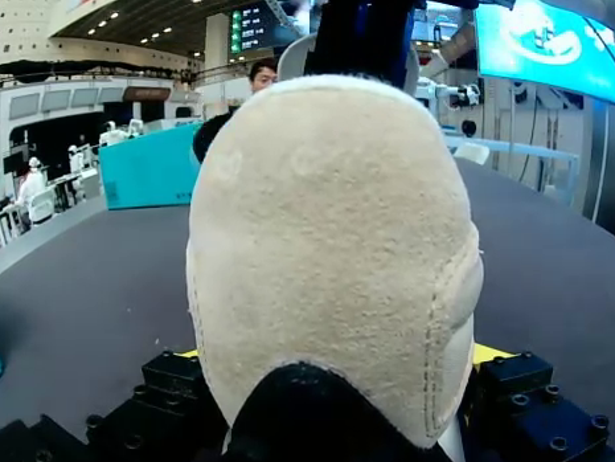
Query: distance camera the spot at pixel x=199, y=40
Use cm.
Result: I'd estimate 545.5 centimetres.
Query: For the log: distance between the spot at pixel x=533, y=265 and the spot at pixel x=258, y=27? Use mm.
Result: 6502 millimetres
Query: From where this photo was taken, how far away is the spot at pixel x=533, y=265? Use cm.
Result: The camera is 19.3 centimetres from the spot at pixel x=533, y=265.
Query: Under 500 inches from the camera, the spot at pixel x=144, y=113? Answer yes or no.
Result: Yes.
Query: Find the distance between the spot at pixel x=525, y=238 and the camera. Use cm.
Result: The camera is 24.4 centimetres from the spot at pixel x=525, y=238.
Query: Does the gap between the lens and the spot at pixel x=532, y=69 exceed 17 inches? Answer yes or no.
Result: Yes.
